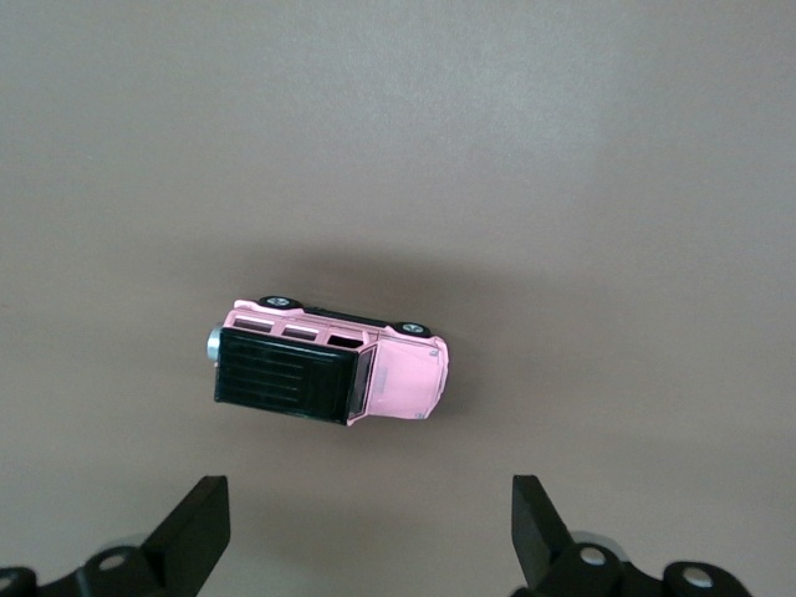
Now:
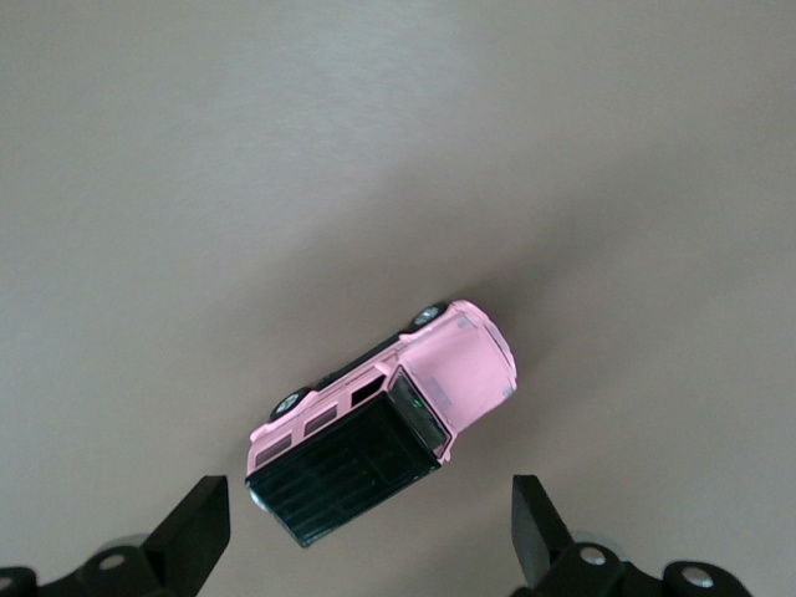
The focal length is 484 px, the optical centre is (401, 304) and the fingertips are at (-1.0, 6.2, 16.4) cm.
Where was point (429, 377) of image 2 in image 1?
[385, 367]
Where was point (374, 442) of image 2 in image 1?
[323, 377]
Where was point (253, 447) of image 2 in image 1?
[234, 311]
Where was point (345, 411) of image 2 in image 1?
[321, 343]
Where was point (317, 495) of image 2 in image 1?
[257, 378]
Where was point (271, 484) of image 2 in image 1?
[236, 346]
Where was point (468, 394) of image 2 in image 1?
[396, 397]
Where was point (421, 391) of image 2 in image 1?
[373, 371]
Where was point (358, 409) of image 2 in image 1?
[331, 350]
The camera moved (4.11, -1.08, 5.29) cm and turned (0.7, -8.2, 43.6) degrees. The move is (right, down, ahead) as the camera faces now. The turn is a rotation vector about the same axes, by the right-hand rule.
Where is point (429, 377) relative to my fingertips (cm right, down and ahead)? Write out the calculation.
Same point in image 1: (385, 367)
Lens distortion: small
Corrected for the turn = (385, 367) rotated by (-0.7, 8.2, -43.6) degrees = (499, 341)
Shift in x = 499 - 429 = 70 px
Pixels from centre = 499 - 401 = 98 px
Depth = (focal length * move right - pixels from centre * move ahead) / shift = (484 * 4.11 - 98 * 5.29) / 70 = (1989.24 - 518.42) / 70 = 1470.82 / 70 = 21.0 cm
Right of the camera = (x - centre x) * depth / focal length = (429 - 401) * 21.0 / 484 = 1.2 cm
Down from the camera = (y - centre y) * depth / focal length = (377 - 304) * 21.0 / 484 = 3.2 cm
From the fingertips = (right, down, depth) - fingertips = (1.2, 3.2, 21.0) - (-1.0, 6.2, 16.4) = (2.2, -3.0, 4.6) cm
Between the fingers? no
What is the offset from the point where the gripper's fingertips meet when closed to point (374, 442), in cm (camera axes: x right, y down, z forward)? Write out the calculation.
Same point in image 1: (323, 377)
Lens distortion: small
Corrected for the turn = (323, 377) rotated by (-0.7, 8.2, -43.6) degrees = (460, 391)
Shift in x = 460 - 374 = 86 px
Pixels from centre = 460 - 401 = 59 px
Depth = (focal length * move right - pixels from centre * move ahead) / shift = (484 * 4.11 - 59 * 5.29) / 86 = (1989.24 - 312.11) / 86 = 1677.13 / 86 = 19.5 cm
Right of the camera = (x - centre x) * depth / focal length = (374 - 401) * 19.5 / 484 = -1.1 cm
Down from the camera = (y - centre y) * depth / focal length = (442 - 304) * 19.5 / 484 = 5.6 cm
From the fingertips = (right, down, depth) - fingertips = (-1.1, 5.6, 19.5) - (-1.0, 6.2, 16.4) = (-0.1, -0.6, 3.1) cm
Between the fingers? no
